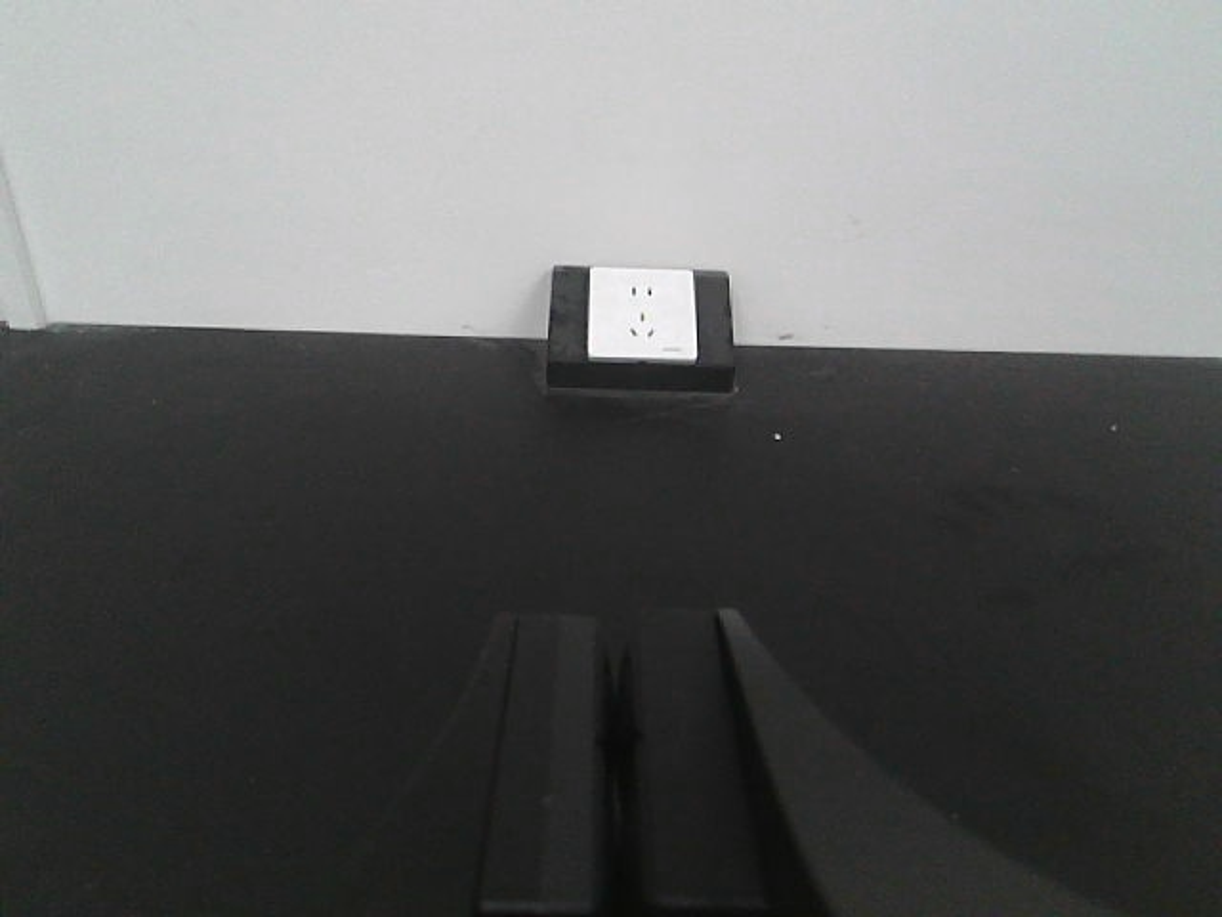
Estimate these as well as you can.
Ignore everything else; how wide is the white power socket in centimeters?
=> 8
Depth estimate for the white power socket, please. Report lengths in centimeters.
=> 74
